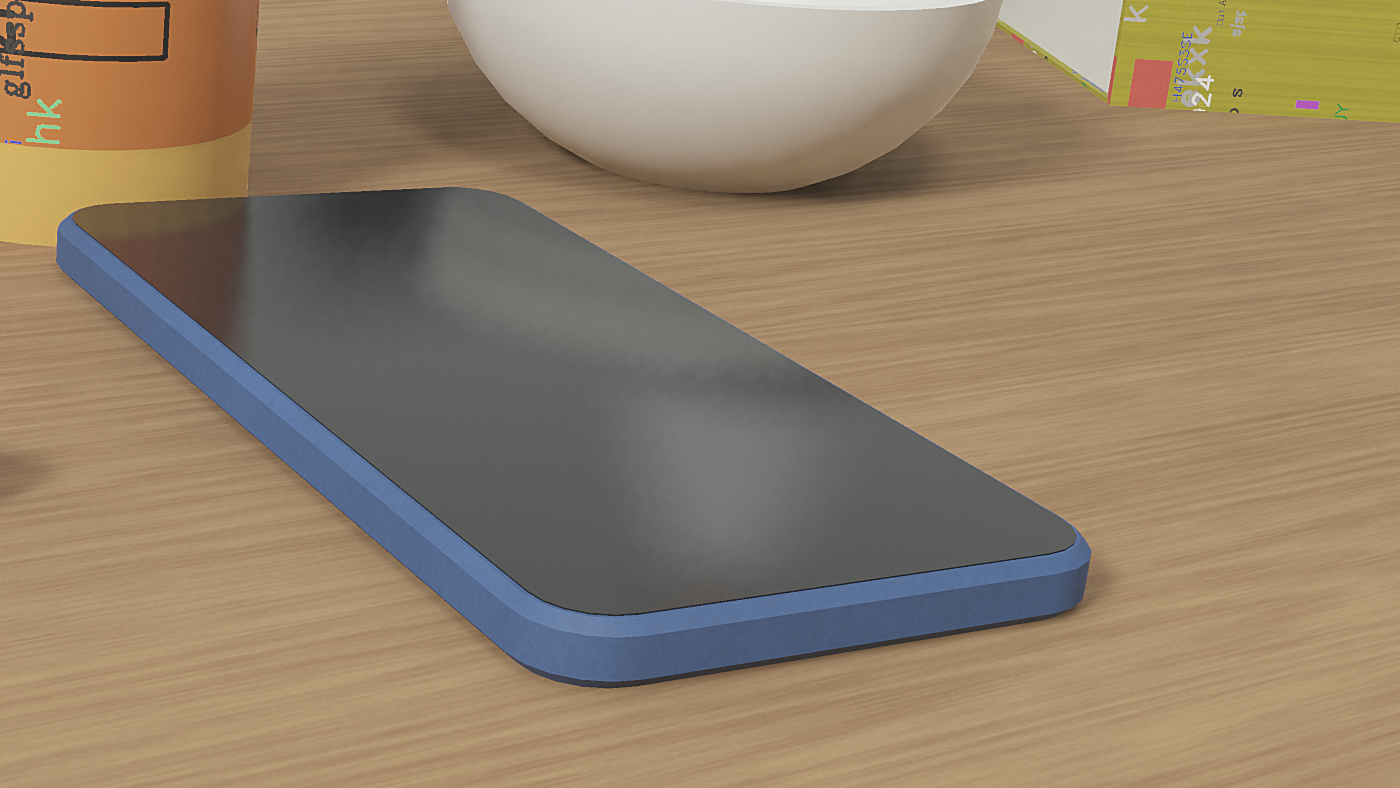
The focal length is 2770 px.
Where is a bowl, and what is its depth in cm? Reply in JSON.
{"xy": [727, 80], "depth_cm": 45.1}
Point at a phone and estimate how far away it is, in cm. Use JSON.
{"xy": [568, 435], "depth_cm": 33.5}
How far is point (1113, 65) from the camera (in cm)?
58.7
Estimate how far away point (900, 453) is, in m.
0.342
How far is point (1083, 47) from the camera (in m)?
0.609
